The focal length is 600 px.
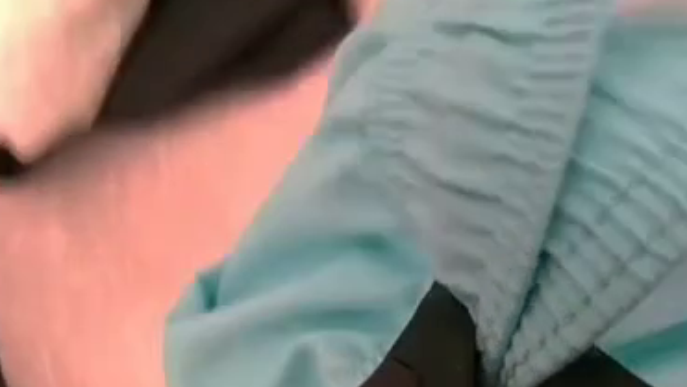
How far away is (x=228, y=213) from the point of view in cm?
32.4

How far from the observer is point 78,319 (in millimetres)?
351

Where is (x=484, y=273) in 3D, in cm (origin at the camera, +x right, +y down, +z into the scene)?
(2.2, 1.3, 9.3)

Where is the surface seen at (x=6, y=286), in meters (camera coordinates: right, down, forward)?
(-0.196, 0.055, 0.377)

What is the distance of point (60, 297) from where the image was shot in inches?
14.15

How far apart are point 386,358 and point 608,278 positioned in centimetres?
3.7

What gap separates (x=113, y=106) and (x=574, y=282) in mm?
295

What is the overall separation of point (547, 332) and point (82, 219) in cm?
33.4

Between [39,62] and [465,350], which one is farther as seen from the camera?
[39,62]

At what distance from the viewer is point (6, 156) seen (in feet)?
1.244

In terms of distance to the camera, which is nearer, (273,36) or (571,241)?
(571,241)

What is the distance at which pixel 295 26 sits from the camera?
30.4cm

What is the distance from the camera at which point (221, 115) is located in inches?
13.13

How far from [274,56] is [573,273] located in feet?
0.804

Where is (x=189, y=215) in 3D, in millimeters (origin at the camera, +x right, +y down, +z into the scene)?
(-81, 12, 333)

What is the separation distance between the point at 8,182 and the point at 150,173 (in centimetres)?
10.5

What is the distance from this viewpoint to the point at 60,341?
0.354 metres

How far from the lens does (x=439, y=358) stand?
0.072 metres

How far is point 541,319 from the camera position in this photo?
0.268ft

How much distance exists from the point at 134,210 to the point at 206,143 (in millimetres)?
57
